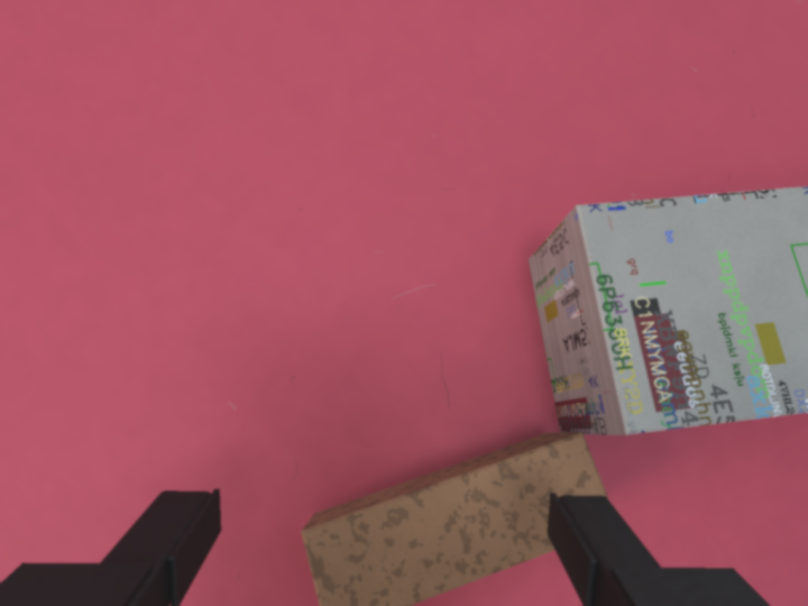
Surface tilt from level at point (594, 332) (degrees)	90°
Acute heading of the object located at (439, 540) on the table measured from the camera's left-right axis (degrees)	18°
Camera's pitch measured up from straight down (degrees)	15°
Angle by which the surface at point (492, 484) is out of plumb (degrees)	90°
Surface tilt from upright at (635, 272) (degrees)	90°
